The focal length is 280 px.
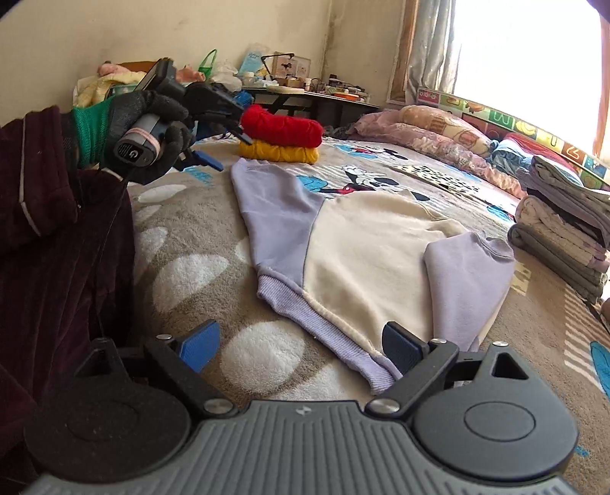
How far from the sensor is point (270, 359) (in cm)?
19.3

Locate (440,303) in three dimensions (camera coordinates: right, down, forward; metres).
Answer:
(0.129, 0.043, 0.239)

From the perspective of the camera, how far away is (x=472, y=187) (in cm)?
86.7

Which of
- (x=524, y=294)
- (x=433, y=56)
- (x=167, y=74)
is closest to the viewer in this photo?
(x=167, y=74)

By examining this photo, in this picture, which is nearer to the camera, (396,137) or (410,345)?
(410,345)

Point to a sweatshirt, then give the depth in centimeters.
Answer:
(366, 244), 33.4 centimeters

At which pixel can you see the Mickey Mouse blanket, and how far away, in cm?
(191, 274), 26.1 cm

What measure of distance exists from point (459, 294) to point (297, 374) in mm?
177

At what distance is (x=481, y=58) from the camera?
118.3 cm

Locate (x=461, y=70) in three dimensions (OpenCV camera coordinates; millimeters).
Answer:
(1020, -1200, 1317)

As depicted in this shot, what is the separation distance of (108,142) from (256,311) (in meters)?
0.214

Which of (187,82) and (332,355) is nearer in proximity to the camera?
(332,355)

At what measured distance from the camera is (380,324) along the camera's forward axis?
0.221 m

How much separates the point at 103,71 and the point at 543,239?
164.5 centimetres

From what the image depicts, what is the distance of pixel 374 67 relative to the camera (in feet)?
5.864

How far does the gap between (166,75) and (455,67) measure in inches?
72.37

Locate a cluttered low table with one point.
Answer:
[304, 95]

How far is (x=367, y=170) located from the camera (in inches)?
28.78

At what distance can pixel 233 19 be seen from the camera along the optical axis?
1.394m

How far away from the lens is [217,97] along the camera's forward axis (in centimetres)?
30.3
